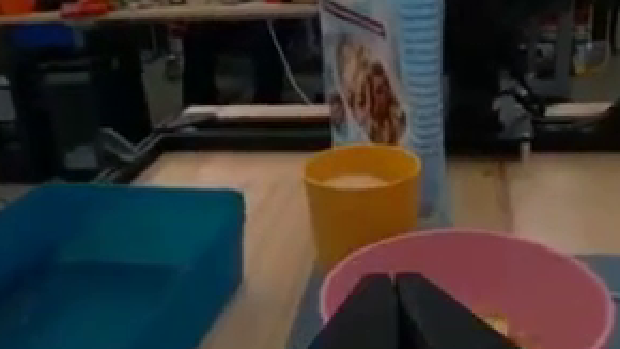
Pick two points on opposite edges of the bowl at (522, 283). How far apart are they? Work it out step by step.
Real size ~ 15.1 cm
Edges: (345, 261), (613, 328)
Size in the image = sqrt((613 - 345)**2 + (328 - 261)**2) = 276 px
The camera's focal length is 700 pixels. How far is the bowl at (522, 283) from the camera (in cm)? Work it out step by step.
Depth = focal length * real size / size in the image = 700 * 15.1 / 276 = 38.3 cm
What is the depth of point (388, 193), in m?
0.435
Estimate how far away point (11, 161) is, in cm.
315.4
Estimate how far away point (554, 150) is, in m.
0.754
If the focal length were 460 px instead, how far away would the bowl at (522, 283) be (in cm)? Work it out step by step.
Depth = focal length * real size / size in the image = 460 * 15.1 / 276 = 25.2 cm
